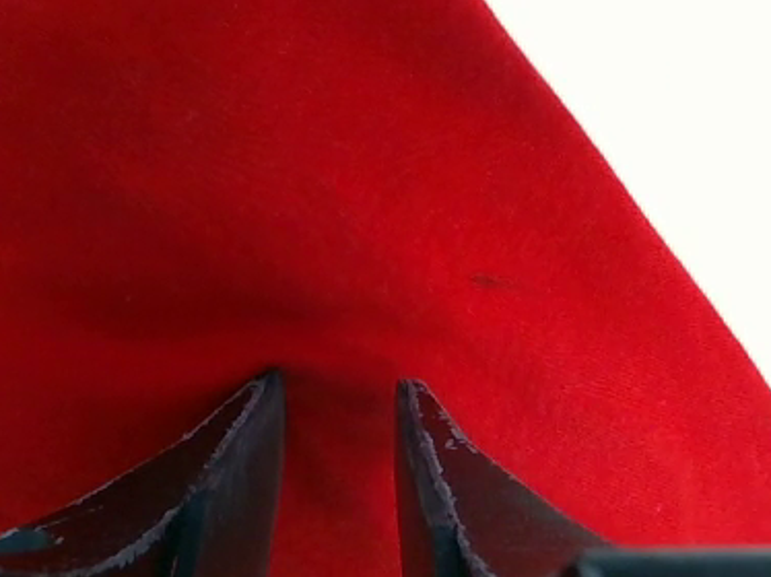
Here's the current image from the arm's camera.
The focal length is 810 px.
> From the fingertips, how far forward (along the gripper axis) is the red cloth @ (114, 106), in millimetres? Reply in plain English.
Looking down the gripper's axis, the fingertips are behind the red cloth @ (114, 106) by 28mm.
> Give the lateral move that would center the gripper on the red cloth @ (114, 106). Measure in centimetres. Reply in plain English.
Relative to the jaws, the side-to-side position of the red cloth @ (114, 106) is 3.6cm left.
